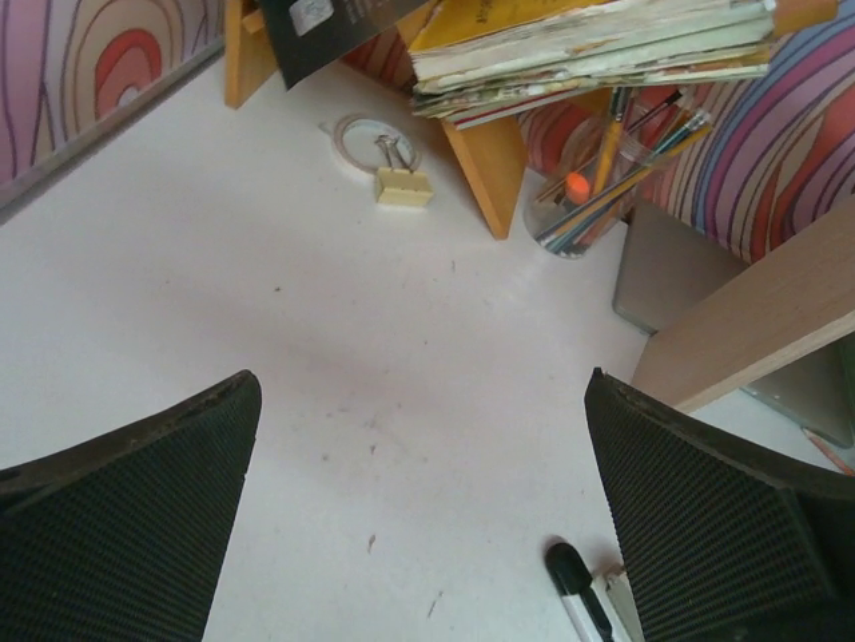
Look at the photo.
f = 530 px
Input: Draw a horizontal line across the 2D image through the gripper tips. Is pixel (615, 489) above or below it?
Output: Below
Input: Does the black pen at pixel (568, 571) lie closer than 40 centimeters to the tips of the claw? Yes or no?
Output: Yes
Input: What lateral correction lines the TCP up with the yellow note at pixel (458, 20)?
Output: 2.6 centimeters right
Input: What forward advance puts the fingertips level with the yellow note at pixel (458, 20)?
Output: 34.7 centimeters
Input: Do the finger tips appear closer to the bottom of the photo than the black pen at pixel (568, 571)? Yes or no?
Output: No
